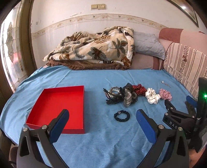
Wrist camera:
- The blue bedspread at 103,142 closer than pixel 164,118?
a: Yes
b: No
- b: No
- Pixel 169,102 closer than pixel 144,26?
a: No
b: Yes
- b: Yes
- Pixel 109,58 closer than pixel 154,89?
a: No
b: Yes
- a: No
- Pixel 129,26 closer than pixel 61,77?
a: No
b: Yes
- a: No
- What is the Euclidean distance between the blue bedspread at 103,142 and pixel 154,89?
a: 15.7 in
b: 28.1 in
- a: 15.7 in
